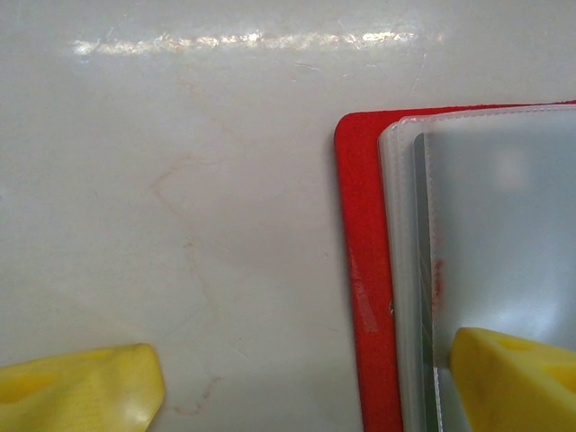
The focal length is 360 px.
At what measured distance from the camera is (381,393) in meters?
0.094

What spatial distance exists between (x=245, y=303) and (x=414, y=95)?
0.245ft

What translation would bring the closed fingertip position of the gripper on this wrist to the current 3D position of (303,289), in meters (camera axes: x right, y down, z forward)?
(0.002, -0.015, 0.001)

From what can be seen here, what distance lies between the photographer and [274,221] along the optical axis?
0.094m

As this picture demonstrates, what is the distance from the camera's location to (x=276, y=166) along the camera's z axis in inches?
3.74

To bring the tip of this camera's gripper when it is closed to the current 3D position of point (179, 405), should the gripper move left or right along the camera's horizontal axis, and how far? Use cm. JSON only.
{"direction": "left", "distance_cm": 2.9}

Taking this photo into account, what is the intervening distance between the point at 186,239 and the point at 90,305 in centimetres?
2.8

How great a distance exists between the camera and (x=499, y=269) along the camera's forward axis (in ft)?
0.309

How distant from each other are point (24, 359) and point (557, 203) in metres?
0.145

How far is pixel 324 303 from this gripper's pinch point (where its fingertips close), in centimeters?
1.4

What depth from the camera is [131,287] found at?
8.9cm

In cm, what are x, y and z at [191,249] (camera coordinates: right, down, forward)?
(-2.5, 0.9, 9.1)

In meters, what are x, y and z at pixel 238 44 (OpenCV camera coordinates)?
(-0.014, -0.046, 0.095)

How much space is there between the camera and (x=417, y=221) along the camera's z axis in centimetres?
9.4

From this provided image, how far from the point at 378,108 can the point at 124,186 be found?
71 mm

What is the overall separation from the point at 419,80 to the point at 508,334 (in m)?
0.073

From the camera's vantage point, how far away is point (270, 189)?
9.4cm

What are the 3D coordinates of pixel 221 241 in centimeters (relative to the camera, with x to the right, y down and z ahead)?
(-1.7, 0.7, 9.2)

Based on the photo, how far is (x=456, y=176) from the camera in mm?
94

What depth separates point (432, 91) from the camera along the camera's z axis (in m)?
0.102
